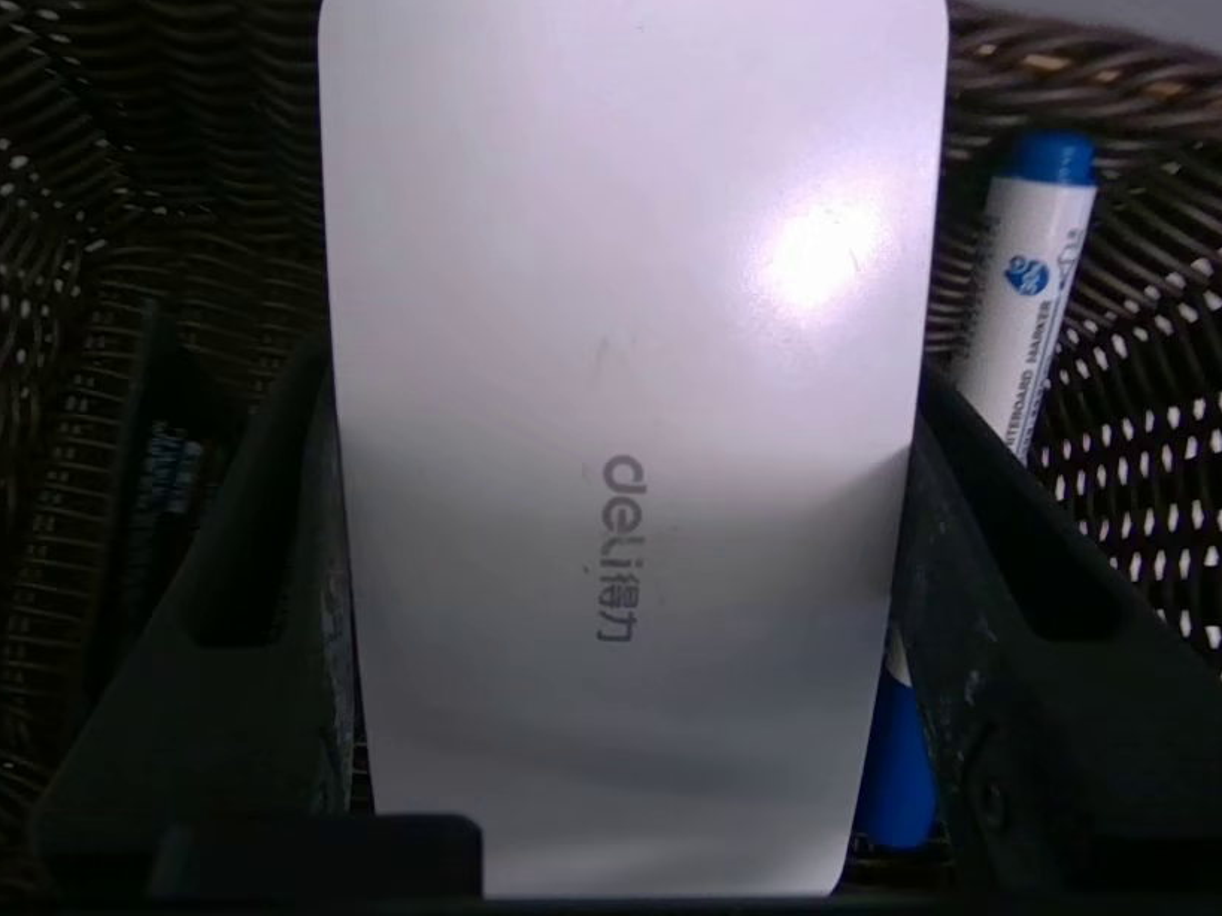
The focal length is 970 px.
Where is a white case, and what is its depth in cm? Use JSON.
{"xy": [636, 52], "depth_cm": 9.7}
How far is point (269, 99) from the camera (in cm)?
19.0
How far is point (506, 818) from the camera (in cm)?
12.5
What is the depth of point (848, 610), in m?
0.114
